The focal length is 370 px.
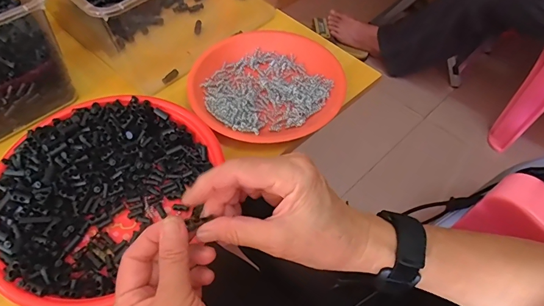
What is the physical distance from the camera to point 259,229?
0.259m

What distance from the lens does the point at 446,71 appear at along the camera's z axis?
3.880 ft

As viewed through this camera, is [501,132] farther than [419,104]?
No

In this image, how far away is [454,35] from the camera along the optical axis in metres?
1.027

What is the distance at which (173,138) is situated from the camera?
16.65 inches

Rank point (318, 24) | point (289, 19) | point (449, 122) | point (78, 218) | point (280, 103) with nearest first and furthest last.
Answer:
point (78, 218)
point (280, 103)
point (289, 19)
point (449, 122)
point (318, 24)

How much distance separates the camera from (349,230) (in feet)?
0.872

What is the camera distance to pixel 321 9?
59.60 inches

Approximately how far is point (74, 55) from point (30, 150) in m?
0.205

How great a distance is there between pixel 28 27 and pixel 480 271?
1.678ft

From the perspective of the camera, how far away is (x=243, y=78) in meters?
0.503

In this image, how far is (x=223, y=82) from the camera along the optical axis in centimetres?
49.5

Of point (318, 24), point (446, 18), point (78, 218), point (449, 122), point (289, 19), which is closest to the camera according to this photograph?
point (78, 218)

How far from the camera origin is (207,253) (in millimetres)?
272

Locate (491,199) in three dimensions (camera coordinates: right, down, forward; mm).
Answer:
(248, 52, 419)

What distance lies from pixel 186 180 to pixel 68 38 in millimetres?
326

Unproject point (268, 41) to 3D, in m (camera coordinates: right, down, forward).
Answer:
(-0.005, -0.158, 0.527)

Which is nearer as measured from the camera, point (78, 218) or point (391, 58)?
point (78, 218)

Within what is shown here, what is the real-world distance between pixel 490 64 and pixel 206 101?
46.07 inches

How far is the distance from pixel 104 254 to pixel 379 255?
25.9cm

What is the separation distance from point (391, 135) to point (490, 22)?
0.402 metres

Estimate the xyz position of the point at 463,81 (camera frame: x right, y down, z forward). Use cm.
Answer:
(62.0, -23.2, 120.7)

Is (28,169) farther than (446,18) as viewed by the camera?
No
